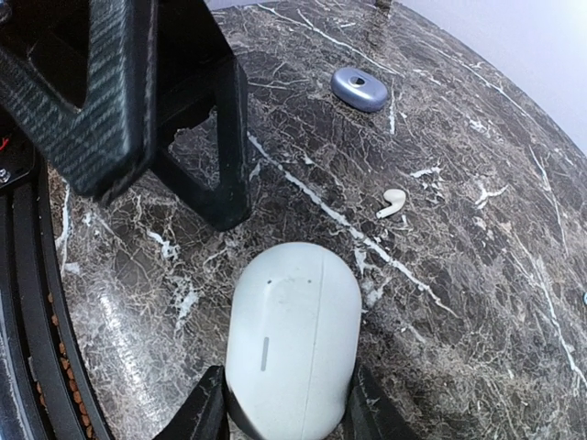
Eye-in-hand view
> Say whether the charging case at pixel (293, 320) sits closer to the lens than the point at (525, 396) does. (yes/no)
yes
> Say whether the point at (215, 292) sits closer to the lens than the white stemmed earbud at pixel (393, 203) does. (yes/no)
yes
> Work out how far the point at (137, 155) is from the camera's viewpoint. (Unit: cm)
4.6 cm
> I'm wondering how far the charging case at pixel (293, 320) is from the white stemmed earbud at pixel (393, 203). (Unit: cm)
18.8 cm
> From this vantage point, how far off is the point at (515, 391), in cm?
17.1 cm
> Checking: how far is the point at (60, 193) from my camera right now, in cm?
22.1 cm
